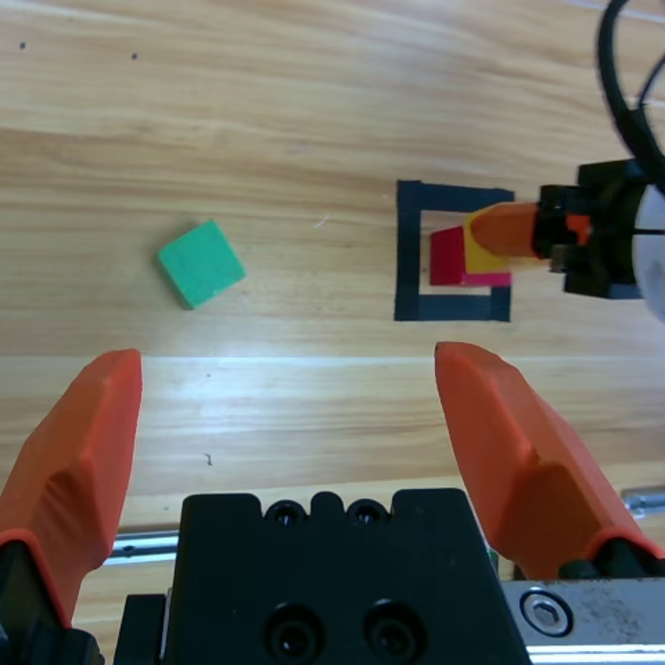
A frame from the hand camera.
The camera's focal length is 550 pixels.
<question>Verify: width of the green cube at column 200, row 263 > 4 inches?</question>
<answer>no</answer>
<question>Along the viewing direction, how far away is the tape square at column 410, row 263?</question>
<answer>15.9 inches</answer>
